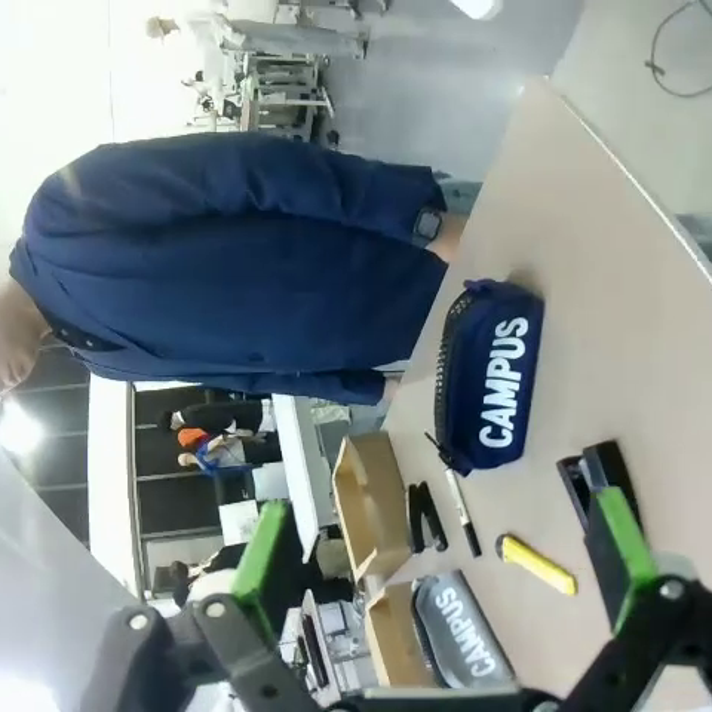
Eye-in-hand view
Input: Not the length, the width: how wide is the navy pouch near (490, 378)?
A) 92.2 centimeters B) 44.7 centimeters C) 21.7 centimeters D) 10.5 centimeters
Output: D)
